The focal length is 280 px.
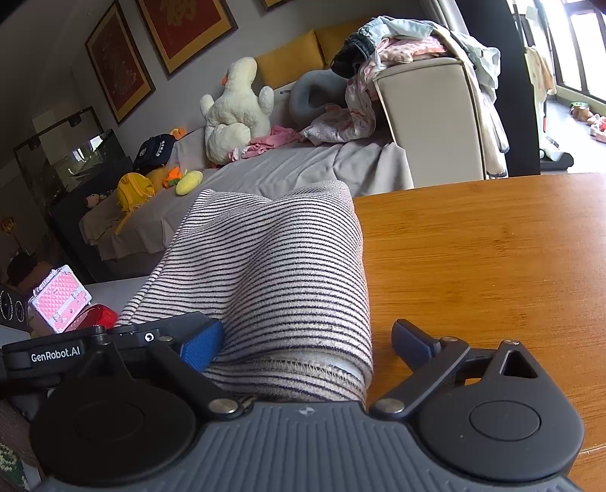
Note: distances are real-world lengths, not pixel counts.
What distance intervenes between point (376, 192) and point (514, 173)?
0.83 meters

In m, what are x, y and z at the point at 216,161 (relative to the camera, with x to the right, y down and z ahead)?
(-0.520, -0.553, 1.513)

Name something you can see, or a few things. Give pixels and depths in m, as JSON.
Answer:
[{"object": "grey bed", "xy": [288, 170], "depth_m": 0.878}, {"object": "striped garment", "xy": [277, 280], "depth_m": 0.135}, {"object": "wooden tabletop", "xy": [492, 246], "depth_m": 0.177}]

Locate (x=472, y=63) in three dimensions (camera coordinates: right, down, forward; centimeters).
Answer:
(52.2, -60.7, 61.1)

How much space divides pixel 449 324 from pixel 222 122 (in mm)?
1544

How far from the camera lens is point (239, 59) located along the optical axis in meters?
1.27

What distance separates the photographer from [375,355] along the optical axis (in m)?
0.15

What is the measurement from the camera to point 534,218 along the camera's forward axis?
17.6 centimetres

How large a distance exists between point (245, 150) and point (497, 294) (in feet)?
4.35

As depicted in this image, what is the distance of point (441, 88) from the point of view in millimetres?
533

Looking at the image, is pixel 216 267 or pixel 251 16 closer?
pixel 216 267

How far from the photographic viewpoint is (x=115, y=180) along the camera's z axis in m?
2.04

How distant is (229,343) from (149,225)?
4.703ft

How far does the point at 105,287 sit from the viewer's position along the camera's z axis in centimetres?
81.2

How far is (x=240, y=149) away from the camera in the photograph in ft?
4.37

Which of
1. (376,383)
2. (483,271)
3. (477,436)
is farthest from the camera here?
(483,271)

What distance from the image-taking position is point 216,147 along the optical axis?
142.9 cm

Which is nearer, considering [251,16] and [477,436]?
[477,436]
